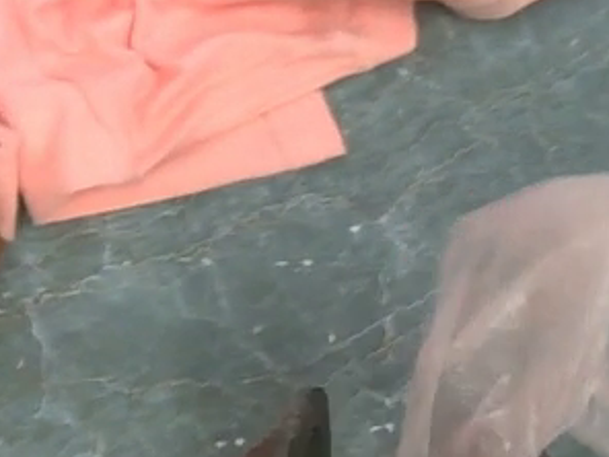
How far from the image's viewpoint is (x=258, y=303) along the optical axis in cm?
35.9

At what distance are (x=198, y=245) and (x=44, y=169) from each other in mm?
64

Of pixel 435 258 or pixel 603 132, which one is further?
pixel 603 132

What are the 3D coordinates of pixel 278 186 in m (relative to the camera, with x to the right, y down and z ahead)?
(-0.009, -0.017, 0.375)

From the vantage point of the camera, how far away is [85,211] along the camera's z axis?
1.158 ft

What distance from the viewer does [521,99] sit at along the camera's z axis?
1.354 feet

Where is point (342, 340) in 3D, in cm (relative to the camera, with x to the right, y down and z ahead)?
(1.6, 4.6, 36.2)

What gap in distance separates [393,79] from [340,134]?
1.54 inches

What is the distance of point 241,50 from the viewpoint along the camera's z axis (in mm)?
378

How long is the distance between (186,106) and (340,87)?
70mm

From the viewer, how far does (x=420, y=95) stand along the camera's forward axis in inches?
15.82

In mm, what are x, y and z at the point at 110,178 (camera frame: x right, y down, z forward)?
(-71, -18, 341)

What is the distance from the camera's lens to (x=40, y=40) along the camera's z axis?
1.143 ft

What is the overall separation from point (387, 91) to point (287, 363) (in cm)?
13.0

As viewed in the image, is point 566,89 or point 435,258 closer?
point 435,258

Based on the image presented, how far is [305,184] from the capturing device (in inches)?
14.89

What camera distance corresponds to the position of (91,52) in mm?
354

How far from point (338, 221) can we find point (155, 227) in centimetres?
7.4

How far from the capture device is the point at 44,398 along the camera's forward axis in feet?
1.09

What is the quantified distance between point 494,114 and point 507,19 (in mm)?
51
